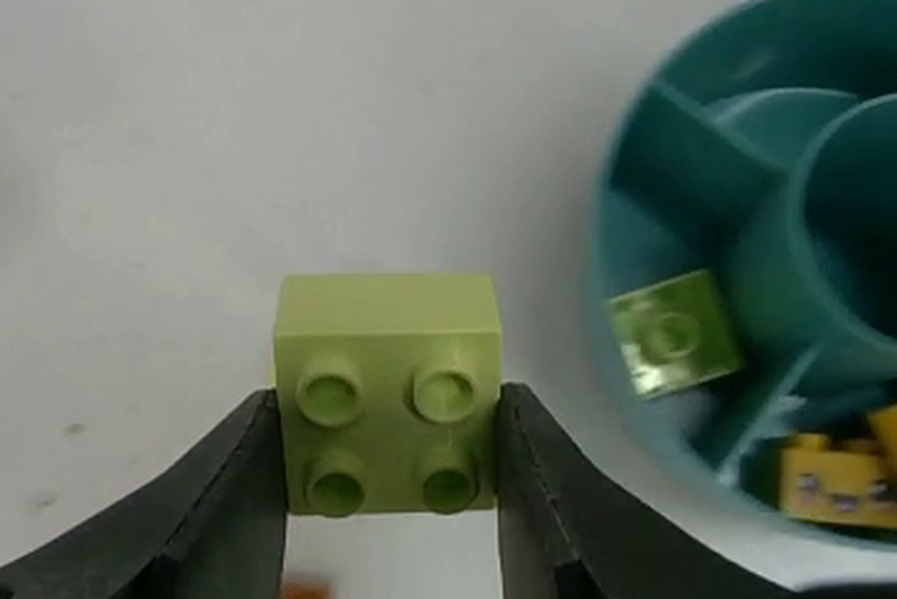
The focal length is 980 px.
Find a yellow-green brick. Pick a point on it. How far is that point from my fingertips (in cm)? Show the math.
Where the fingertips would meet: at (394, 409), depth ≈ 14.9 cm
Yellow-green brick: at (388, 356), depth ≈ 13.6 cm
Forward = object depth - fingertip depth = 13.6 - 14.9 = -1.3 cm
Right of the fingertips ≈ 0.0 cm
Down from the fingertips ≈ -0.9 cm
Straight-line distance = sqrt(forward^2 + right^2 + down^2) = sqrt((-1.3)^2 + 0.0^2 + (-0.9)^2) = 1.6 cm
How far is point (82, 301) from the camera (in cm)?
35.4
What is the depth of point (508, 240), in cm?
34.6
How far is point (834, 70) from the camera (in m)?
0.308
